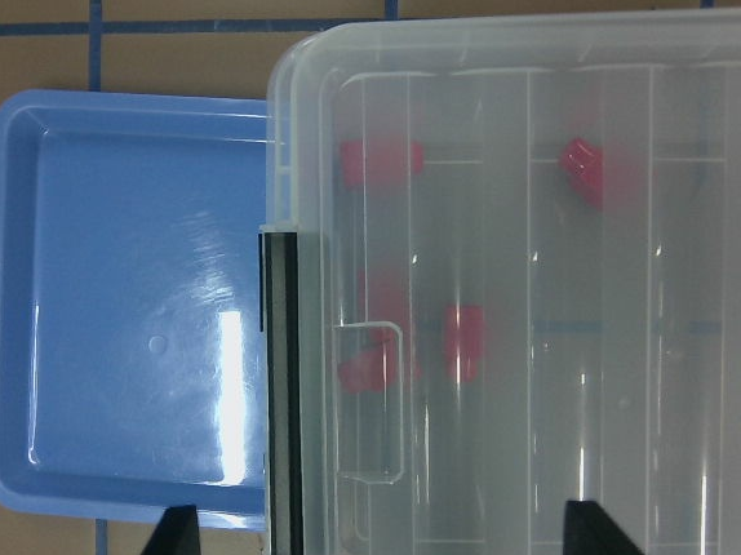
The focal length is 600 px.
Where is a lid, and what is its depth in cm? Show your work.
Pixel: (123, 389)
Endpoints: (120, 518), (134, 96)
Apparent size = √((134 − 120)² + (518 − 96)²) = 422 px
Real size ≈ 33.1 cm
Depth = focal length × real size ÷ apparent size = 600 × 33.1 ÷ 422 = 47.1 cm
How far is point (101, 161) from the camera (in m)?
0.49
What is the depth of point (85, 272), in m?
0.49
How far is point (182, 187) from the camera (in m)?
0.48
